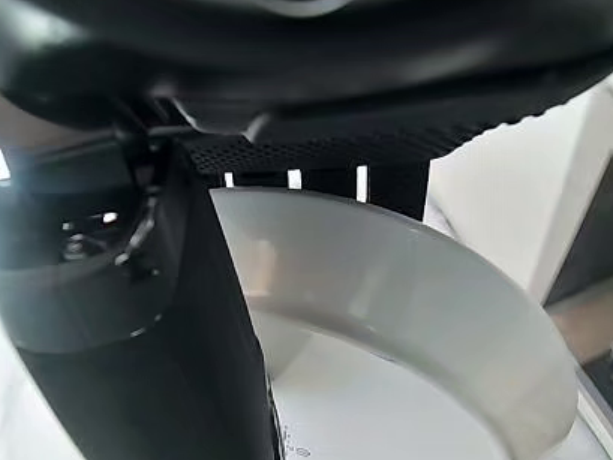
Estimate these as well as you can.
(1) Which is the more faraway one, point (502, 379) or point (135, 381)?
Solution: Point (502, 379).
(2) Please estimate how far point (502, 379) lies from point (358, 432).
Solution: 0.049 m.
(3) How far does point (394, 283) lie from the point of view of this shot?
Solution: 0.125 m.
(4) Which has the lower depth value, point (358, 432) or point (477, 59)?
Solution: Point (477, 59).
